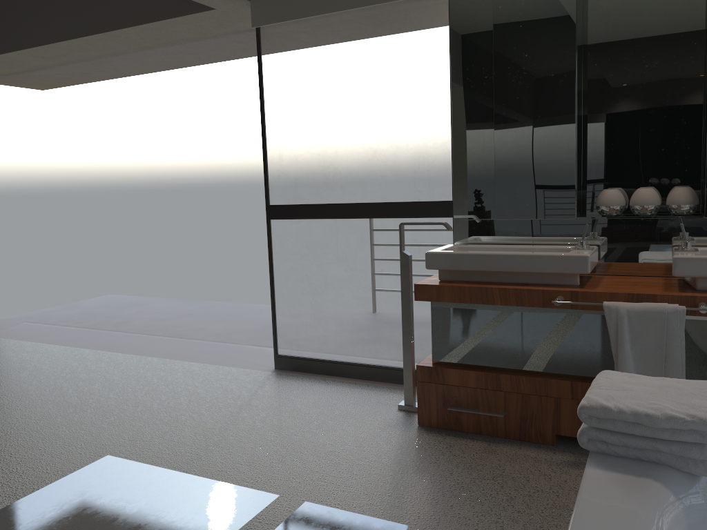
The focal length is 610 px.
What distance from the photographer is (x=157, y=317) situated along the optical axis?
586cm

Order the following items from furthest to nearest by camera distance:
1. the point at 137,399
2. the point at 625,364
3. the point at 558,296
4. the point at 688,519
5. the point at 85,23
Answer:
1. the point at 85,23
2. the point at 137,399
3. the point at 558,296
4. the point at 625,364
5. the point at 688,519

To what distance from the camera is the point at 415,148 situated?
19.6 ft

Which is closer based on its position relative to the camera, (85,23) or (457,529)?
(457,529)

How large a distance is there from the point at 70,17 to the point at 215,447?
3.35 m

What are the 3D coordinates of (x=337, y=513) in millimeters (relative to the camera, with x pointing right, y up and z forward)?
(-57, -930, 2233)

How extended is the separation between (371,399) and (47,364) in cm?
249

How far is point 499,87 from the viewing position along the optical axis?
307 centimetres

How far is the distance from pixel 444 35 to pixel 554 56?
3.16 meters

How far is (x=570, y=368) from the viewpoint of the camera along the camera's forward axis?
106 inches

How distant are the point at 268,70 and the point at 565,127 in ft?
14.7

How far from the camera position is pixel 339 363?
12.5 feet

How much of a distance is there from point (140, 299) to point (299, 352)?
2.91 metres

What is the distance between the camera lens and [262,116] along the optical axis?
152 inches

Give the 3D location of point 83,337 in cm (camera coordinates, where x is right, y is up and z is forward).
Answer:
(-228, -67, 516)

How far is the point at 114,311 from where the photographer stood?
6.26 meters

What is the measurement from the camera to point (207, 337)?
16.4 feet

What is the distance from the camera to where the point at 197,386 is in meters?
3.76

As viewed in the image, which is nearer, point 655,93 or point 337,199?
point 655,93

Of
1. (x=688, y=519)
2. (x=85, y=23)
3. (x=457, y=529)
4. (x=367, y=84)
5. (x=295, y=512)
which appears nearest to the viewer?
(x=688, y=519)

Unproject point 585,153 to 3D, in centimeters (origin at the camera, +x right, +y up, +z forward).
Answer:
(119, 54, 315)

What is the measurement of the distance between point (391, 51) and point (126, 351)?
3698mm
